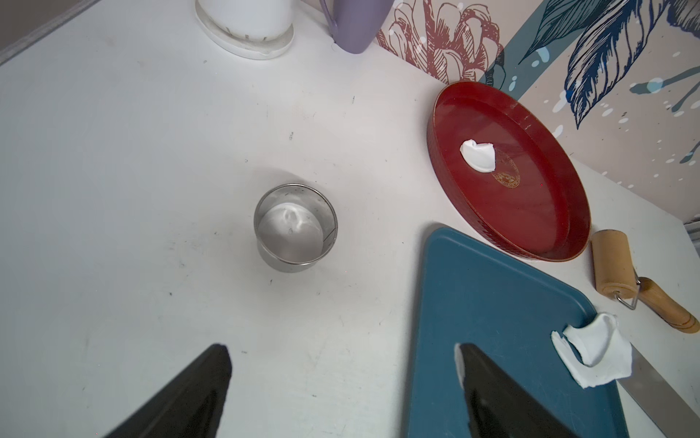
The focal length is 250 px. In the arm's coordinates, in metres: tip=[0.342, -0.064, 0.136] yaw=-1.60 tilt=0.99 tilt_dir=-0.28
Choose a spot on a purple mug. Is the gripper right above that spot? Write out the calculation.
Purple mug: at (361, 15)
Where the gripper would land: (291, 350)
Offset right in the picture ≈ 0.046 m
Offset up in the picture ≈ 0.375 m
Picture right, in the arm's axes = (cos(yaw), sin(yaw)) = (cos(-1.60), sin(-1.60)) = (-0.029, -1.000)
Picture up, in the arm's axes = (-sin(yaw), cos(yaw)) = (1.000, -0.029)
Move = offset right × picture right + offset up × picture up = 0.046 × (-0.029, -1.000) + 0.375 × (1.000, -0.029) = (0.374, -0.057) m
Goal = tip + move = (0.342, -0.064) + (0.374, -0.057) = (0.716, -0.121) m
Distance to move = √(0.374² + (-0.057)²) = 0.378 m
Lined up (within 0.02 m)? 0.378 ≥ 0.02, so no
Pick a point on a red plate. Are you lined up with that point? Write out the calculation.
Red plate: at (523, 204)
Where the gripper would land: (291, 350)
Offset right in the picture ≈ 0.340 m
Offset up in the picture ≈ 0.188 m
Picture right, in the arm's axes = (cos(yaw), sin(yaw)) = (cos(-1.60), sin(-1.60)) = (-0.029, -1.000)
Picture up, in the arm's axes = (-sin(yaw), cos(yaw)) = (1.000, -0.029)
Move = offset right × picture right + offset up × picture up = 0.340 × (-0.029, -1.000) + 0.188 × (1.000, -0.029) = (0.178, -0.345) m
Goal = tip + move = (0.342, -0.064) + (0.178, -0.345) = (0.520, -0.409) m
Distance to move = √(0.178² + (-0.345)²) = 0.388 m
Lined up (within 0.02 m)? 0.388 ≥ 0.02, so no
